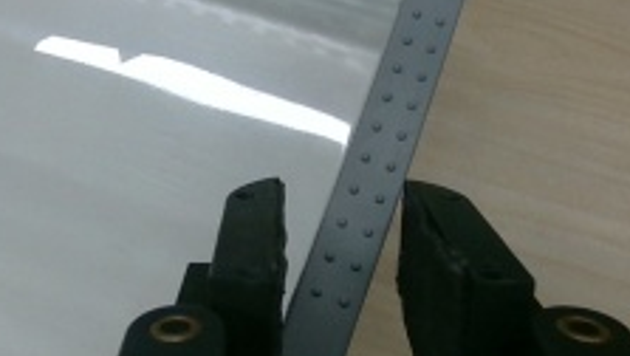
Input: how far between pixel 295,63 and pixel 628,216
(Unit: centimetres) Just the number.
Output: 11.3
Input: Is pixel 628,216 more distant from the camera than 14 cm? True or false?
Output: True
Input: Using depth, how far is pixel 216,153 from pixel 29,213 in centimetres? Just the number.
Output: 6.2
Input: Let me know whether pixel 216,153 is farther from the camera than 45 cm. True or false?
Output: False
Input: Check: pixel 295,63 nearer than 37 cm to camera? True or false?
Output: True
